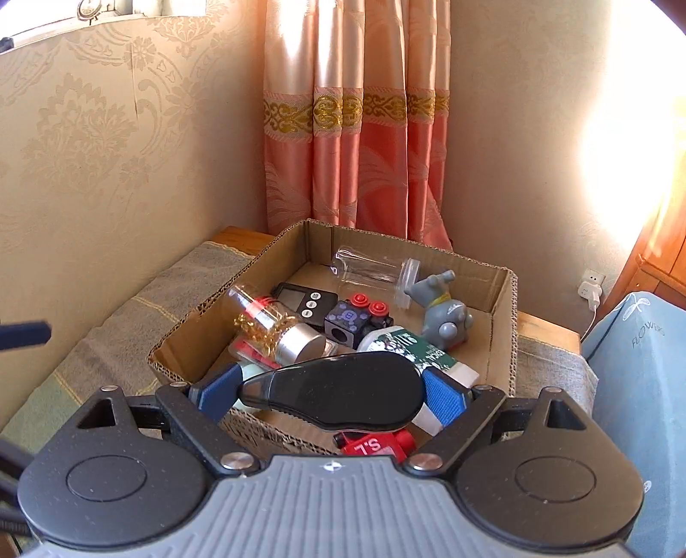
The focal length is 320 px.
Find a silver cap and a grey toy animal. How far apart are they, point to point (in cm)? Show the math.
Silver cap: at (301, 344), depth ≈ 23.4 cm
Grey toy animal: at (449, 320), depth ≈ 27.1 cm
Difference across the image ≈ 12.8 cm
Depth difference = 27.1 − 23.4 = 3.7 cm
Distance = √(difference across the image² + depth difference²) = √(12.8² + 3.7²) = 13.3 cm
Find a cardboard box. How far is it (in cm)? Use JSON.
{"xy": [299, 256], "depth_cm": 38.7}
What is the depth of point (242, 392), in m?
0.123
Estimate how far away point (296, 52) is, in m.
0.355
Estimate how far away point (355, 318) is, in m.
0.290
